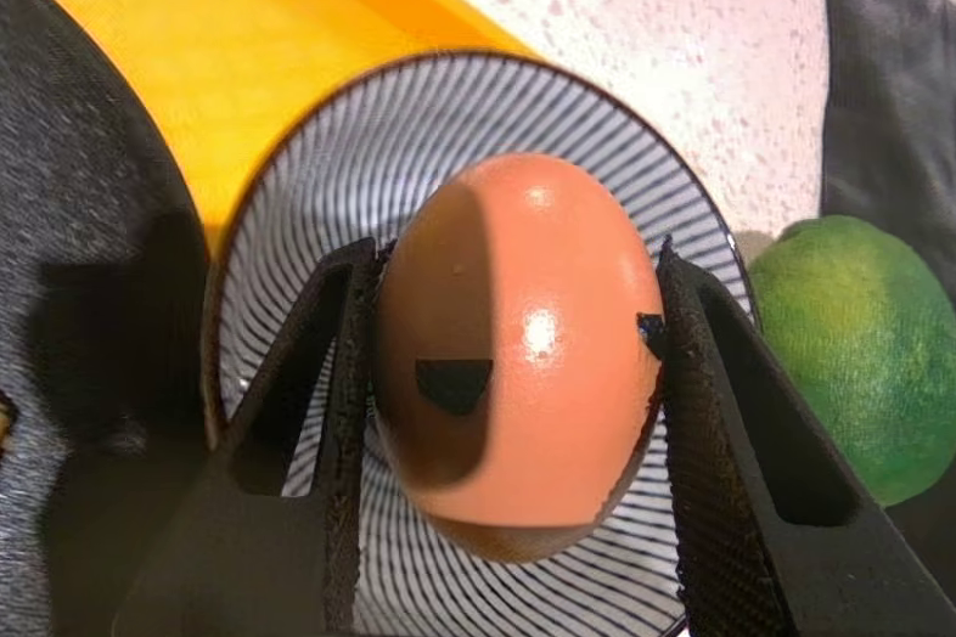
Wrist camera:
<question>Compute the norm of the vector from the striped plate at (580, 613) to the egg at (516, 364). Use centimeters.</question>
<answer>Estimated: 7.5 cm.</answer>
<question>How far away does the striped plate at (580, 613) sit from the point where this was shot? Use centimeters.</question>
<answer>Maybe 14.5 cm.</answer>
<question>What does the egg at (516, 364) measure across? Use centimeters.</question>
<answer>That'd be about 3.6 cm.</answer>
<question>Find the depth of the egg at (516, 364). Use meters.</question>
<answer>I'd estimate 0.091 m.</answer>
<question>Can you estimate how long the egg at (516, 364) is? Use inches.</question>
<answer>I'd guess 2.1 in.</answer>
